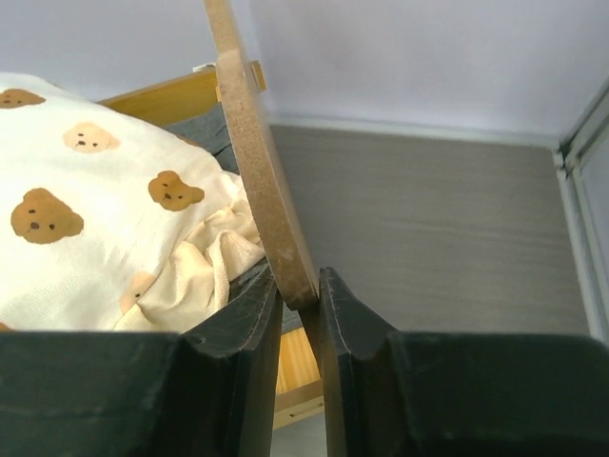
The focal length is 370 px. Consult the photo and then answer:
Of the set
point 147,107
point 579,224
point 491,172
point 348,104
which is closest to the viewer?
point 147,107

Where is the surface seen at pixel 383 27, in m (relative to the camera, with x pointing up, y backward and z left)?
(0.229, -0.422, -0.089)

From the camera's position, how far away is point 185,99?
34.1cm

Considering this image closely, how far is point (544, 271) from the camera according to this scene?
0.390 m

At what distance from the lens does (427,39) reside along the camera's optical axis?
1.395 ft

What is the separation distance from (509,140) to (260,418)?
1.747 feet

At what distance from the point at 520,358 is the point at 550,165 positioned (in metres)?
0.533

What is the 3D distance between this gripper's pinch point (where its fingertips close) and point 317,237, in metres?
0.278

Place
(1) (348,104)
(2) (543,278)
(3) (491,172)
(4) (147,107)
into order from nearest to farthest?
(4) (147,107)
(2) (543,278)
(3) (491,172)
(1) (348,104)

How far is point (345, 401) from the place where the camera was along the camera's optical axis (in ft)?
0.184

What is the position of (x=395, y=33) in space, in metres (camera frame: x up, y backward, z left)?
(0.224, -0.426, -0.103)

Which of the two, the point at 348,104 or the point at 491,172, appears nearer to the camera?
the point at 491,172

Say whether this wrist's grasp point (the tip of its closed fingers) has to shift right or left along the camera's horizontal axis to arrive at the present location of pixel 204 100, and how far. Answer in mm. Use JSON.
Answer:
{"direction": "left", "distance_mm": 91}

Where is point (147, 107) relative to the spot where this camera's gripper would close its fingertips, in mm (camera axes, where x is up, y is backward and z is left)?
(130, -194, 145)

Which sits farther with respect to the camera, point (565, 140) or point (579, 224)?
point (565, 140)

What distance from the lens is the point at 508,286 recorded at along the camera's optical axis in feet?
1.263

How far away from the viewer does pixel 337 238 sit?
42.5 cm

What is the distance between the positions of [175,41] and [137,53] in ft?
0.213

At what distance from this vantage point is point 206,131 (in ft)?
1.122

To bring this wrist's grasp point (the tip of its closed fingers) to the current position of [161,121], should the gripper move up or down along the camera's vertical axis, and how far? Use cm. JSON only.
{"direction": "up", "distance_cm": 11.9}

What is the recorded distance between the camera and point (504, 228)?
0.423m

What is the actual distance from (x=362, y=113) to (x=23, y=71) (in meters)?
0.513

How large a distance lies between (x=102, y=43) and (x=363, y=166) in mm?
388

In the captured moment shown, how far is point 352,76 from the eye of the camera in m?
0.482

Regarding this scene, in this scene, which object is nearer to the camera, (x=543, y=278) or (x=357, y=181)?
(x=543, y=278)

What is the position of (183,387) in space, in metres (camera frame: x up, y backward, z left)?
(-0.016, -0.037, 0.012)

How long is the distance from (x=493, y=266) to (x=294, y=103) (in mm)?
336
